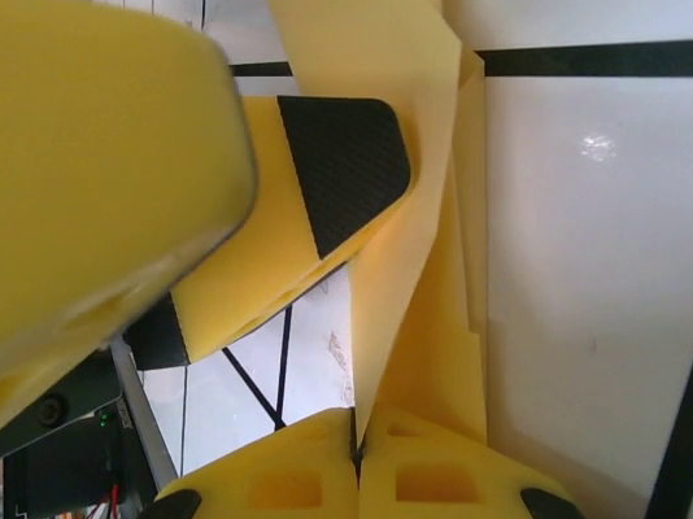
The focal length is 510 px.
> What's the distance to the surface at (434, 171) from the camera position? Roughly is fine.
3in
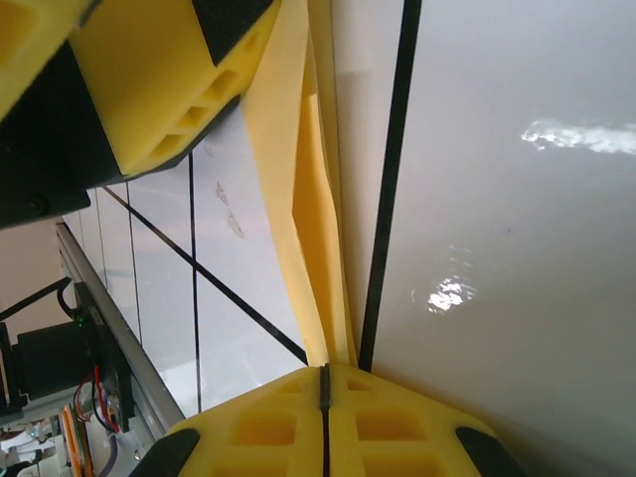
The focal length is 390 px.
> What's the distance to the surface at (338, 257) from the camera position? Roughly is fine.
3in
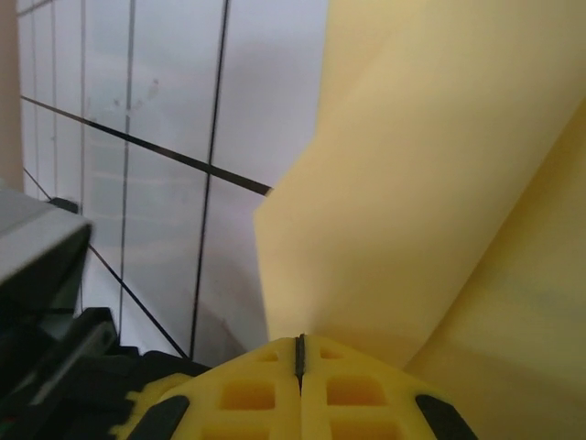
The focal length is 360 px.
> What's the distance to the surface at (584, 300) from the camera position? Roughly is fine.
3in
